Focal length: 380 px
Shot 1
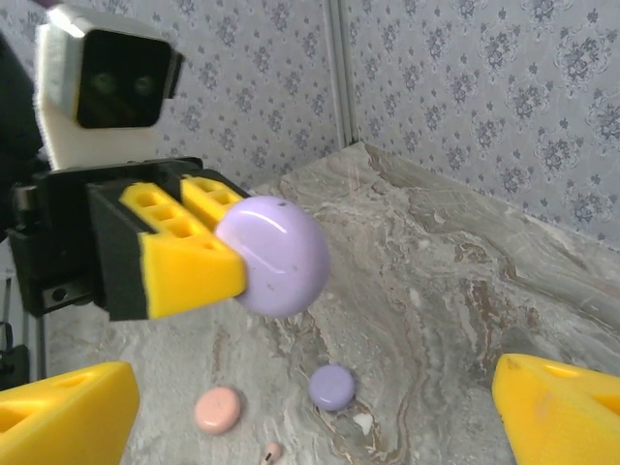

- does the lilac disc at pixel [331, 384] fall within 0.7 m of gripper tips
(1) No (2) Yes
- 2
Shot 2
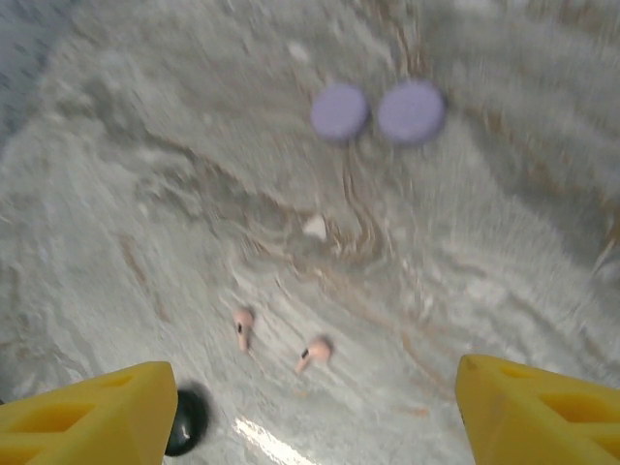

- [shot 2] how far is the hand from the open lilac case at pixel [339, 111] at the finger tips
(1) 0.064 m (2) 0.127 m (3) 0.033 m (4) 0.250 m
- 4
